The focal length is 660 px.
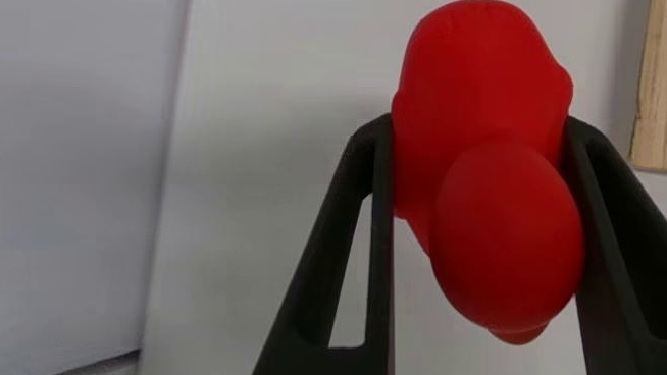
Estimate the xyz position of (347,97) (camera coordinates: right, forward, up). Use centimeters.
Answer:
(0.6, 25.2, 3.4)

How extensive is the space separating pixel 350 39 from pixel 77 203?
0.390 feet

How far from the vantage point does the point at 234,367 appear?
0.915 feet

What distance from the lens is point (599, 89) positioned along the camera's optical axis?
0.665 ft

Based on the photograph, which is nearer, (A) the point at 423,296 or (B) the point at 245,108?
(A) the point at 423,296

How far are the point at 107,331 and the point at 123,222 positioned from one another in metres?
0.045

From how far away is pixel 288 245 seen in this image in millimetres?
265

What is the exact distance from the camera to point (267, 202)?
0.270 meters

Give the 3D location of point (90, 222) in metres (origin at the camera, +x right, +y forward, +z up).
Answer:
(-0.091, 0.267, -0.013)

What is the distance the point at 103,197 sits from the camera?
0.271m

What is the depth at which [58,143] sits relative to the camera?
249 millimetres

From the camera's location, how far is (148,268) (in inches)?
11.81

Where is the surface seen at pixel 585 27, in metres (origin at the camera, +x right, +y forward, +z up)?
(0.083, 0.205, 0.053)

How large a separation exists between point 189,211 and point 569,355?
167 mm

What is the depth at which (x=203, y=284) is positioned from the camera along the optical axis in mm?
287

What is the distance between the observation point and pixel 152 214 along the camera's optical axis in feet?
0.976

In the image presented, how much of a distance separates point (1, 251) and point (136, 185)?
0.061 m

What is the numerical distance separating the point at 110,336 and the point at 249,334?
0.058 meters

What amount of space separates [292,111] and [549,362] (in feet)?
0.442

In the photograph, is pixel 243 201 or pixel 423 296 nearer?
pixel 423 296

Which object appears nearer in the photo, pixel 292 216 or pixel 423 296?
pixel 423 296
